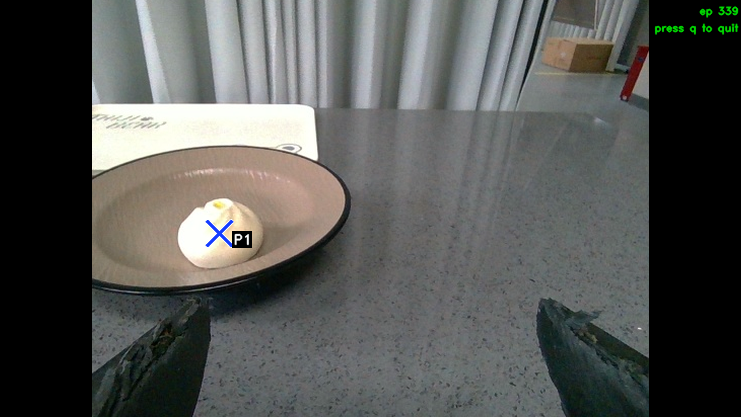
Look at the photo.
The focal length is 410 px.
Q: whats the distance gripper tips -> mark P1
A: From the fingertips, the distance to mark P1 comes to 178 millimetres.
